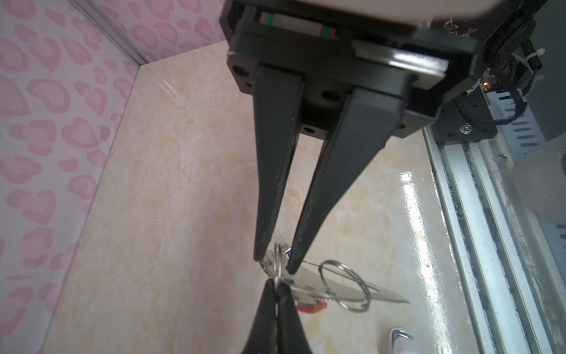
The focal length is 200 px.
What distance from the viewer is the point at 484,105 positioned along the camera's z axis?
291mm

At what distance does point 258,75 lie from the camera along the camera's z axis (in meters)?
0.076

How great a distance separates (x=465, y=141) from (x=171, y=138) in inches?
21.99

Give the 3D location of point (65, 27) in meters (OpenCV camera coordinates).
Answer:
(-0.508, -0.340, 0.480)

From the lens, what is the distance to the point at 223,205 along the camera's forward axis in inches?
14.72

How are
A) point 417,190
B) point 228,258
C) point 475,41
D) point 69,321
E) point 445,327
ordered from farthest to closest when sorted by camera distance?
point 69,321 → point 228,258 → point 417,190 → point 445,327 → point 475,41

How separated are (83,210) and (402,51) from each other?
678mm

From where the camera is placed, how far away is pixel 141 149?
0.494 metres

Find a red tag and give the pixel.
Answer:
[312, 306]

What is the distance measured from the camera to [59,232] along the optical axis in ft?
1.460

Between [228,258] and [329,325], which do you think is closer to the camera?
[329,325]

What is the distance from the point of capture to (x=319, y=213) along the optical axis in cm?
8.3

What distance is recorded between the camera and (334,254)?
292 mm

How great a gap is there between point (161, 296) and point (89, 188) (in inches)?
14.19

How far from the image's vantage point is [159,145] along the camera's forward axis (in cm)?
48.0

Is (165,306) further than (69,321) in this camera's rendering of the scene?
No

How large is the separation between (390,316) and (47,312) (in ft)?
2.152

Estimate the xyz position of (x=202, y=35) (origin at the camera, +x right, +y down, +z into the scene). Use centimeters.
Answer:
(-21.8, -39.9, 59.7)
